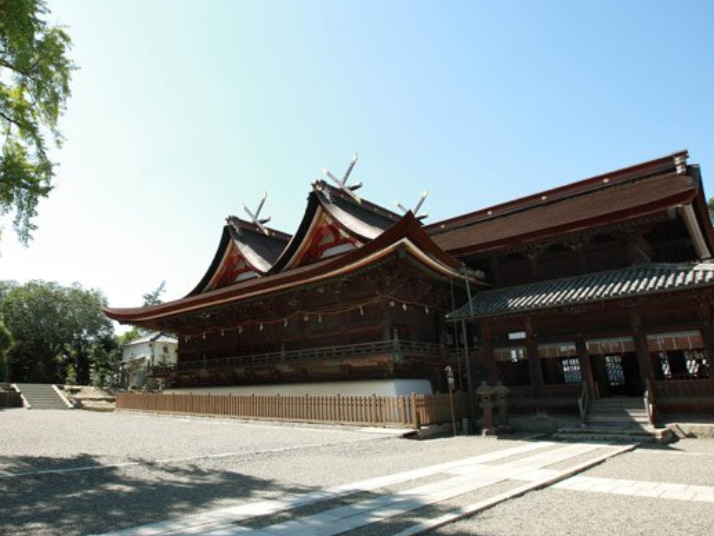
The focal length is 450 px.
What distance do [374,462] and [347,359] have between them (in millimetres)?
8086

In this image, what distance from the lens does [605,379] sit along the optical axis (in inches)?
700

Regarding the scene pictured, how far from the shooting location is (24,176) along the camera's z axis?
1021cm

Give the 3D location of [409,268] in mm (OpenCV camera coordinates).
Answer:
(2051, 27, 17582)

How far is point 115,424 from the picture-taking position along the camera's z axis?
16820 millimetres

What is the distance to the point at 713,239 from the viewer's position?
61.6 ft

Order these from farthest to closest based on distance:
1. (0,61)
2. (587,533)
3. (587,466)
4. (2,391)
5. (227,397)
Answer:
(2,391) → (227,397) → (0,61) → (587,466) → (587,533)

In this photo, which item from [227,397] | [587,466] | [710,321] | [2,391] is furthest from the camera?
[2,391]

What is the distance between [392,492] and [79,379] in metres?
57.0

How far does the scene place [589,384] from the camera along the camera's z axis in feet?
49.2

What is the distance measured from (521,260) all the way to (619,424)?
7274mm

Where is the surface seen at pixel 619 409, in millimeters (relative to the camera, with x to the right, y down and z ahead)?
(8386, 4522, 14262)

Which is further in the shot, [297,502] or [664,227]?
[664,227]

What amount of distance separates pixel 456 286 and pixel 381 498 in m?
14.3

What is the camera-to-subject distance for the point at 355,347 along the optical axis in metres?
18.4

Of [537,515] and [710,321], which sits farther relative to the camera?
[710,321]

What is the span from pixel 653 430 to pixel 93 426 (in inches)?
707

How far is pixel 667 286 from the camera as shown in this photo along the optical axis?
1266 cm

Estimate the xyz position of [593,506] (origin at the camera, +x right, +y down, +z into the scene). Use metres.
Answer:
(3.20, 3.23, 6.06)

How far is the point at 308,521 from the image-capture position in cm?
545

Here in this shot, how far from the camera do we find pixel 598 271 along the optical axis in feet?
54.3

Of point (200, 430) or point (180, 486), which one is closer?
point (180, 486)

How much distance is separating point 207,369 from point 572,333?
17.9m
